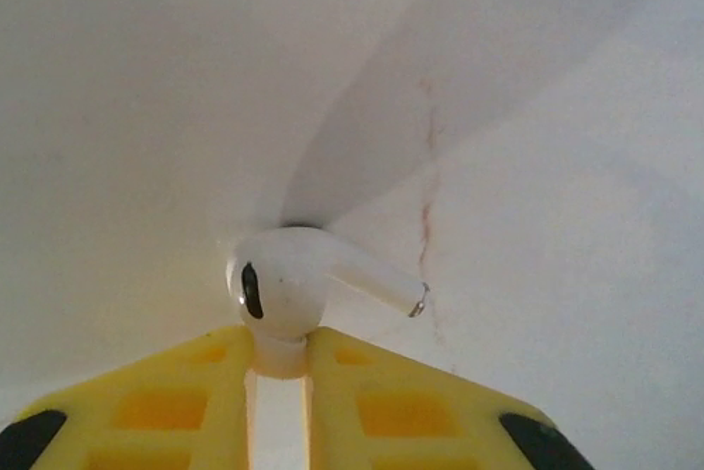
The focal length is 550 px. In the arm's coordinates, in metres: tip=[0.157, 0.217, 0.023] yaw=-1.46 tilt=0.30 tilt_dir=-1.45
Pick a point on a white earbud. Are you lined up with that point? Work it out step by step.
White earbud: pixel (278, 270)
Going straight down, the gripper lands at: (281, 355)
Gap right in the picture ≈ -0.001 m
Gap up in the picture ≈ 0.019 m
Picture right, in the arm's axes = (cos(yaw), sin(yaw)) = (cos(-1.46), sin(-1.46)) = (0.111, -0.994)
Picture up, in the arm's axes = (-sin(yaw), cos(yaw)) = (0.994, 0.111)
Move = gap right × picture right + gap up × picture up = -0.001 × (0.111, -0.994) + 0.019 × (0.994, 0.111) = (0.019, 0.003) m
Goal = tip + move = (0.157, 0.217) + (0.019, 0.003) = (0.176, 0.220) m
Length of the move = √(0.019² + 0.003²) = 0.019 m
Lined up (within 0.02 m)? 0.019 < 0.02, so yes
